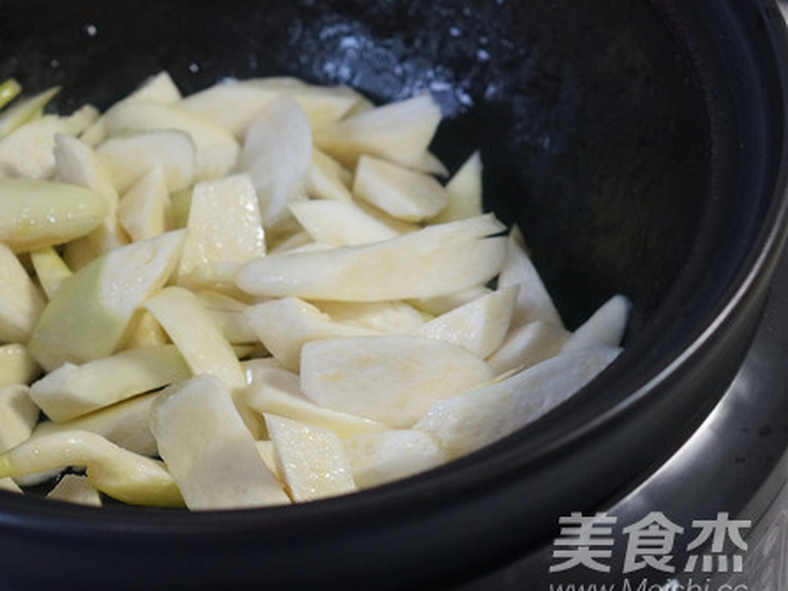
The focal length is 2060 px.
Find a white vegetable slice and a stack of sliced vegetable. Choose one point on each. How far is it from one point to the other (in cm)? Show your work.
White vegetable slice: at (385, 265), depth ≈ 53.0 cm
Stack of sliced vegetable: at (184, 299), depth ≈ 52.7 cm
Gap in the image plane ≈ 5.2 cm
Depth gap = 53.0 - 52.7 = 0.3 cm
Straight-line distance = √(gap in the image plane² + depth gap²) = √(5.2² + 0.3²) = 5.2 cm
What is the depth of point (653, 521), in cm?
43.5
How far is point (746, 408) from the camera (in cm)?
45.3
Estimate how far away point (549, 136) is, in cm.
58.8
